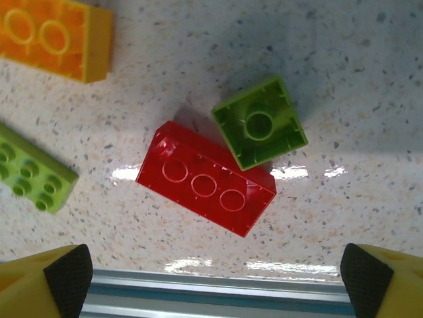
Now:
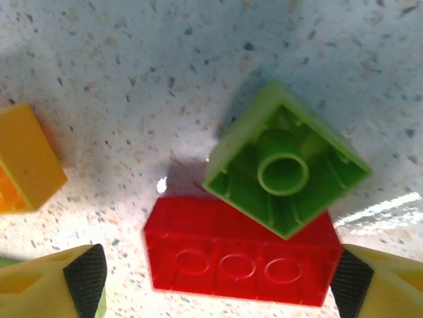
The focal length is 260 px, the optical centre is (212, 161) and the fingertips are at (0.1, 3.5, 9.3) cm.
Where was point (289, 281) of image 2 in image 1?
[233, 210]
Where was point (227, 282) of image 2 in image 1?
[190, 196]
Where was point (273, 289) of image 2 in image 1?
[218, 213]
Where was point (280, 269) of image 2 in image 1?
[230, 198]
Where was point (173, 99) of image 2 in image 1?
[209, 58]
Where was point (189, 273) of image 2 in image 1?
[168, 178]
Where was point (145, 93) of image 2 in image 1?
[194, 45]
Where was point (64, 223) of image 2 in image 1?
[76, 114]
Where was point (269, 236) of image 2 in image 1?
[233, 167]
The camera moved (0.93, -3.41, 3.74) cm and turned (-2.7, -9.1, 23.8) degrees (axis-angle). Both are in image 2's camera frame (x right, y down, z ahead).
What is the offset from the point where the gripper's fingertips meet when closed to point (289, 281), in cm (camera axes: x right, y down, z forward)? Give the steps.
Match in image 1: (233, 210)
Lens distortion: small
With the camera's turn undone = (233, 210) rotated by (2.7, 9.1, -23.8) degrees = (290, 178)
Shift in y = 178 − 281 = -103 px
Pixels from centre = 178 − 161 = 17 px
Depth = (focal length × move down − pixels from centre × move ahead) / shift = (260 × (-3.41) − 17 × 3.74) / (-103) = (-886.6 − 63.58) / (-103) = -950.18 / (-103) = 9.2 cm
Right of the camera = (x − centre x) × depth / focal length = (289 − 212) × 9.2 / 260 = 2.7 cm
Down from the camera = (y − centre y) × depth / focal length = (281 − 161) × 9.2 / 260 = 4.2 cm
From the fingertips = (right, down, depth) − fingertips = (2.7, 4.2, 9.2) − (0.1, 3.5, 9.3) = (2.6, 0.7, -0.1) cm
Between the fingers? maybe
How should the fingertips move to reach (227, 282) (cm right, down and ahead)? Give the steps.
Match in image 1: (190, 196)
Lens distortion: small
With the camera's turn undone = (190, 196) rotated by (2.7, 9.1, -23.8) degrees = (244, 181)
Shift in y = 181 − 282 = -101 px
Pixels from centre = 181 − 161 = 20 px
Depth = (focal length × move down − pixels from centre × move ahead) / shift = (260 × (-3.41) − 20 × 3.74) / (-101) = (-886.6 − 74.8) / (-101) = -961.4 / (-101) = 9.5 cm
Right of the camera = (x − centre x) × depth / focal length = (227 − 212) × 9.5 / 260 = 0.5 cm
Down from the camera = (y − centre y) × depth / focal length = (282 − 161) × 9.5 / 260 = 4.4 cm
From the fingertips = (right, down, depth) − fingertips = (0.5, 4.4, 9.5) − (0.1, 3.5, 9.3) = (0.4, 0.9, 0.2) cm
Between the fingers? yes
